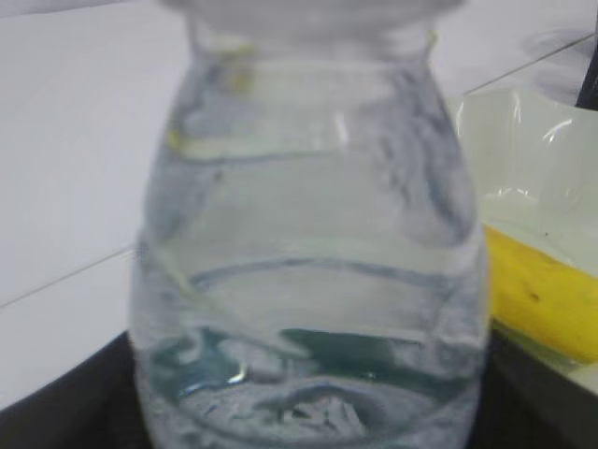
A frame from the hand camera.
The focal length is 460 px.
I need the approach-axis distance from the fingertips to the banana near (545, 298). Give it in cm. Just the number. 6.0
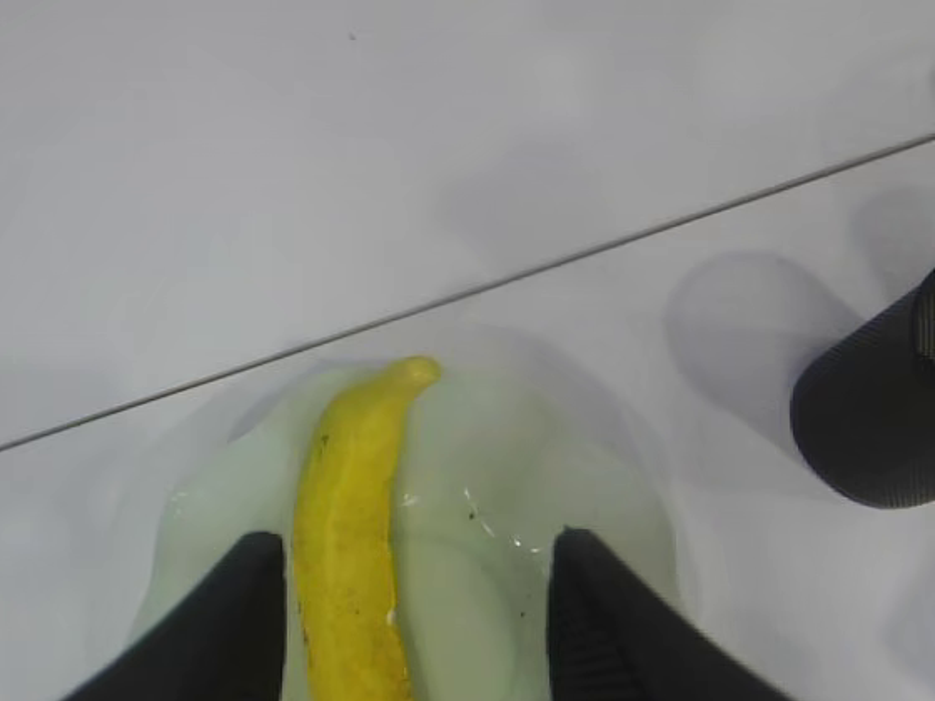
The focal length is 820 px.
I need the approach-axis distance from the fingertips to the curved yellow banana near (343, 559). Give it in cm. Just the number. 17.4
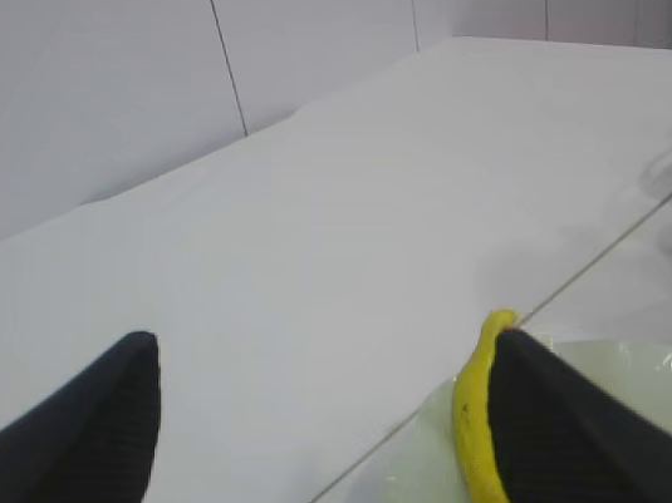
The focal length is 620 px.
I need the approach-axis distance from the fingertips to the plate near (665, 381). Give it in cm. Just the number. 20.9
